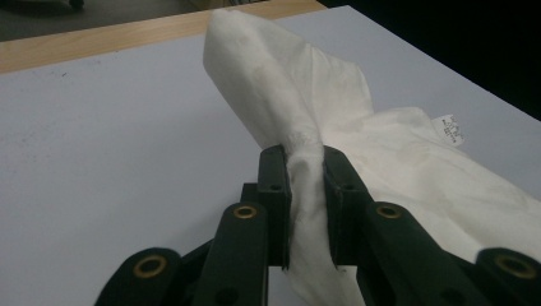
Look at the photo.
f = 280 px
pixel column 50, row 267 distance to camera ... 163 mm
farther object (pixel column 61, row 12 | pixel column 17, row 190) ... pixel column 61, row 12
real distance pixel column 189, row 83 to pixel column 36, row 235 ... 182 mm
estimated 3D distance, pixel column 17, row 190 to pixel column 318, row 18 ... 433 mm
